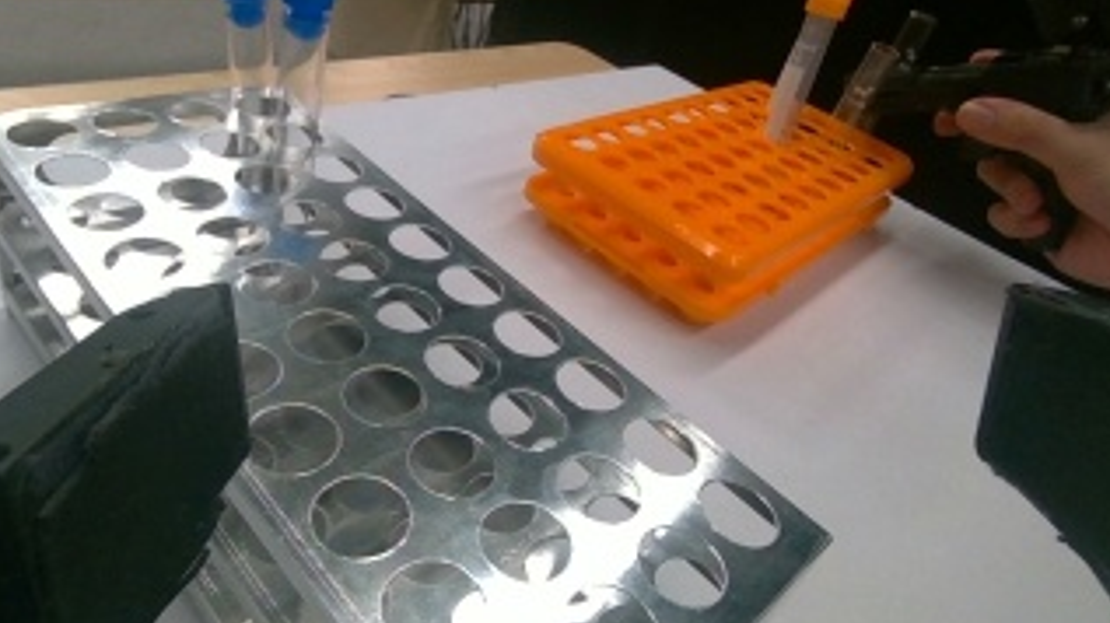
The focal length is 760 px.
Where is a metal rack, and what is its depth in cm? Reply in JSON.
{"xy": [386, 404], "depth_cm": 17.1}
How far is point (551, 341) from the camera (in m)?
0.231
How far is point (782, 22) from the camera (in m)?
1.218
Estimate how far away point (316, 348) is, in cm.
17.8
